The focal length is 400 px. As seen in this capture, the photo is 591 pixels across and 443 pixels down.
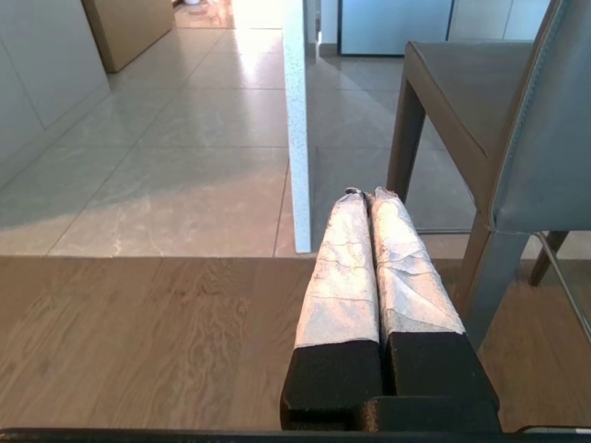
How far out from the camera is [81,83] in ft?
5.786

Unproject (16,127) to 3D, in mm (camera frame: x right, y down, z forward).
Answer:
(-931, -318, 1424)

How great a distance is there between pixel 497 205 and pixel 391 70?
2004 millimetres

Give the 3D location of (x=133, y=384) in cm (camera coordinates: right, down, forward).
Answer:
(-32.6, 33.2, 83.4)

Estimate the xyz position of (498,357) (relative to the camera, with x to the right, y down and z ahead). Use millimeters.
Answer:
(439, 294, 816)

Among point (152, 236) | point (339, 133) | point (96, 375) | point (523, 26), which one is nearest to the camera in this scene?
point (96, 375)

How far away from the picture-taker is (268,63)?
2286 millimetres

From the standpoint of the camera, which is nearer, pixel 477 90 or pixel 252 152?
pixel 477 90

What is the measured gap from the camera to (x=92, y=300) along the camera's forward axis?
1004 millimetres

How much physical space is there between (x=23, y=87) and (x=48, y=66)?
166 mm

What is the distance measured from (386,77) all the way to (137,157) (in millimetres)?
1299

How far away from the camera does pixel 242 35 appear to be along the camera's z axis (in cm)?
272.5

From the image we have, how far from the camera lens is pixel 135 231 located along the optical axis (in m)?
1.195

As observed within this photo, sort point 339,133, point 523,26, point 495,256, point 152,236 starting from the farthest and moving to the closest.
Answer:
point 523,26 > point 339,133 > point 152,236 > point 495,256

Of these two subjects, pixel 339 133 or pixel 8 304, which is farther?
pixel 339 133

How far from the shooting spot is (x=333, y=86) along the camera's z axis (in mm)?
2020

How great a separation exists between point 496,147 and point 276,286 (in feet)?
2.479

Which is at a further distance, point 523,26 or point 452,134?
point 523,26

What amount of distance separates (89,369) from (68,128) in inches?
46.31

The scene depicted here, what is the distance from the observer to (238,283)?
1.020m

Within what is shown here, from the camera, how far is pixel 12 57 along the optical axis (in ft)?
4.578

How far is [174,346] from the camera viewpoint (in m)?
0.893

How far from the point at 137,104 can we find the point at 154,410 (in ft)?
4.941
